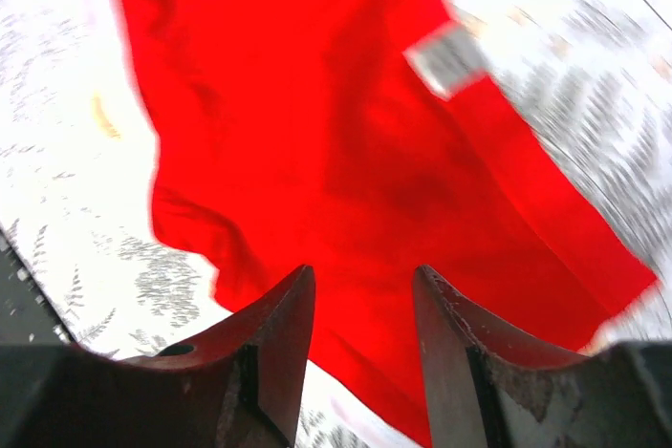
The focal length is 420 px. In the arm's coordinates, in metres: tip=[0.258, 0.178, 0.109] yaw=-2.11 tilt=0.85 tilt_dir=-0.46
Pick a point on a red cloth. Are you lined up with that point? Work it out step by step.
Red cloth: at (345, 175)
Going straight down, the gripper lands at: (379, 250)
Offset right in the picture ≈ -0.019 m
Offset up in the picture ≈ 0.043 m
Picture right, in the arm's axes = (cos(yaw), sin(yaw)) = (cos(-2.11), sin(-2.11)) = (-0.513, -0.858)
Picture up, in the arm's axes = (-sin(yaw), cos(yaw)) = (0.858, -0.513)
Move = offset right × picture right + offset up × picture up = -0.019 × (-0.513, -0.858) + 0.043 × (0.858, -0.513) = (0.047, -0.006) m
New position = tip + move = (0.258, 0.178) + (0.047, -0.006) = (0.305, 0.172) m
Length of the move = √(0.047² + (-0.006)²) = 0.047 m
Lined up (within 0.02 m)? 0.047 ≥ 0.02, so no
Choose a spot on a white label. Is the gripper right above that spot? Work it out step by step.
White label: at (446, 60)
Going straight down, the gripper lands at: (379, 250)
Offset right in the picture ≈ 0.040 m
Offset up in the picture ≈ 0.112 m
Picture right, in the arm's axes = (cos(yaw), sin(yaw)) = (cos(-2.11), sin(-2.11)) = (-0.513, -0.858)
Picture up, in the arm's axes = (-sin(yaw), cos(yaw)) = (0.858, -0.513)
Move = offset right × picture right + offset up × picture up = 0.040 × (-0.513, -0.858) + 0.112 × (0.858, -0.513) = (0.076, -0.092) m
New position = tip + move = (0.258, 0.178) + (0.076, -0.092) = (0.334, 0.086) m
Length of the move = √(0.076² + (-0.092)²) = 0.119 m
Lined up (within 0.02 m)? 0.119 ≥ 0.02, so no
